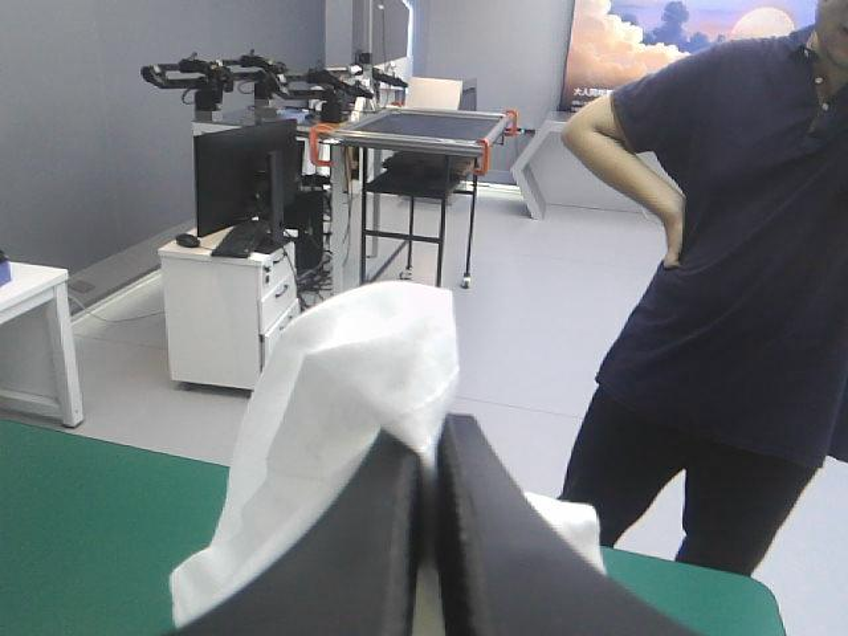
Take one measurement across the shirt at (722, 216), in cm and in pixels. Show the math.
True size ≈ 66.5 cm
Edge pixels: (722, 44), (722, 441)
Size in pixels = 441 - 44 = 397 px
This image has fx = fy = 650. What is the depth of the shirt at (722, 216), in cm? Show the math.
Depth = focal length × true size / size in pixels = 650 × 66.5 / 397 = 108.9 cm
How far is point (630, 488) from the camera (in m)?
1.32
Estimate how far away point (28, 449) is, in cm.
101.9
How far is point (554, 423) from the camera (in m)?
2.58
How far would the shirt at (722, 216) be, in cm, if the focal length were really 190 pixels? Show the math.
Depth = focal length × true size / size in pixels = 190 × 66.5 / 397 = 31.8 cm
